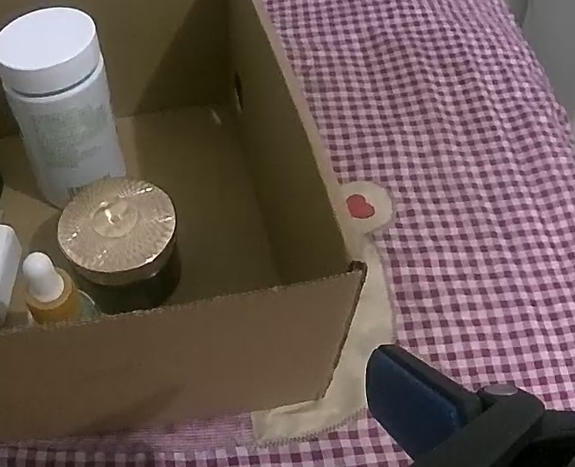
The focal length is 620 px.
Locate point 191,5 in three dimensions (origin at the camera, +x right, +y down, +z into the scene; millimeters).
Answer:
(-49, -124, 325)

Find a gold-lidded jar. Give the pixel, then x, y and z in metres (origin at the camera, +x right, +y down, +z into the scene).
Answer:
[119,237], at (-0.073, 0.002, 0.272)

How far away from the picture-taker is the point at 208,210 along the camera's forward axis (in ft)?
1.099

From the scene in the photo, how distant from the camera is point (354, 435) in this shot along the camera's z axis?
0.267m

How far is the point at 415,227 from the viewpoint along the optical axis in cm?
33.9

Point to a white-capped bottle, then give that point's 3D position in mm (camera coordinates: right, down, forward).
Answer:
(58, 102), at (-101, -59, 265)

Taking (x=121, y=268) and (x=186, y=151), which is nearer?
(x=121, y=268)

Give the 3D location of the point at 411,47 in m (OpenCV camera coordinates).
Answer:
(0.089, -0.126, 0.422)

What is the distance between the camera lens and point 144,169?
35.1cm

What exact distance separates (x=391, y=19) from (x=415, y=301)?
0.748ft

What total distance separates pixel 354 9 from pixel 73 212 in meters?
0.274

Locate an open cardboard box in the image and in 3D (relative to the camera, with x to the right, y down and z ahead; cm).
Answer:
(308, 165), at (0.8, -2.4, 22.5)

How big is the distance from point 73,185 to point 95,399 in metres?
0.130

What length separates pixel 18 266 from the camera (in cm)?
29.5

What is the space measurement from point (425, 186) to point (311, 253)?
14.1 centimetres

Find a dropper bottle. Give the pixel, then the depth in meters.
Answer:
(50, 292), 0.206 meters

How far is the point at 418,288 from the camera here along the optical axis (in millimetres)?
316

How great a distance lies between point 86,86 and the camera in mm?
269

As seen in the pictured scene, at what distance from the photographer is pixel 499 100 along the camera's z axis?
0.400 meters

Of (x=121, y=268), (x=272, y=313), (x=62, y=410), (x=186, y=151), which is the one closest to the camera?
(x=272, y=313)

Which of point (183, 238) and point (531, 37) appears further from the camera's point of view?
point (531, 37)
